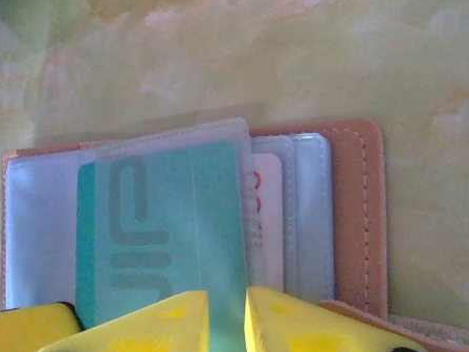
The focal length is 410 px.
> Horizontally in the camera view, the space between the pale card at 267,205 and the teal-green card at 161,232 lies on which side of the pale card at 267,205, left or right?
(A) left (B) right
(A)
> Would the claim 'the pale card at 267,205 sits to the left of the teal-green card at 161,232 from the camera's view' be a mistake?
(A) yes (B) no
(A)
